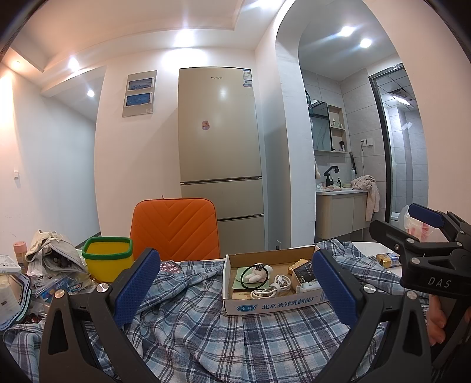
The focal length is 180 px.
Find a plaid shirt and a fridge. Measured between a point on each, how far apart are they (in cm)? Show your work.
Plaid shirt: pixel (182, 331), depth ≈ 20.6 cm
Fridge: pixel (218, 130), depth ≈ 107.6 cm
Gap across the image ≈ 61.1 cm
Depth gap = 107.6 − 20.6 = 87.0 cm
Total distance = √(gap across the image² + depth gap²) = √(61.1² + 87.0²) = 106.3 cm
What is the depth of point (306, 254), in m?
0.44
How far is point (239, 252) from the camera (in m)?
1.16
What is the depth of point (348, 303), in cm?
6.1
